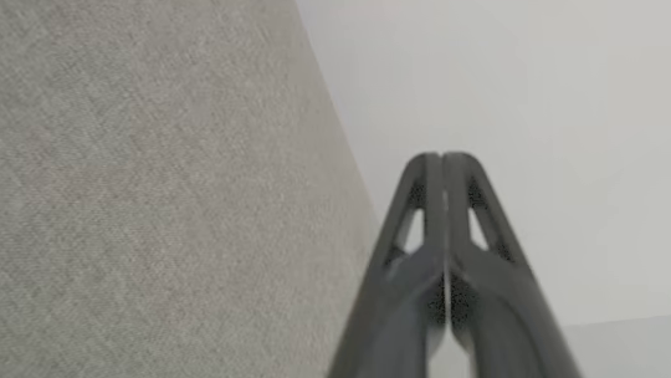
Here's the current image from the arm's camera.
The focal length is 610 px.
Prompt: Depth-wise, which is further back, the spot at pixel (547, 249) or the spot at pixel (134, 106)? Reply in plain English.
Response: I'd go with the spot at pixel (547, 249).

Prompt: What's the depth of the spot at pixel (351, 55) in this frame (mm)? Reply in plain English.
Response: Maybe 661 mm.

Prompt: Range to the spot at pixel (503, 51) (mm)? Reply in plain English.
Response: 621 mm from the camera.

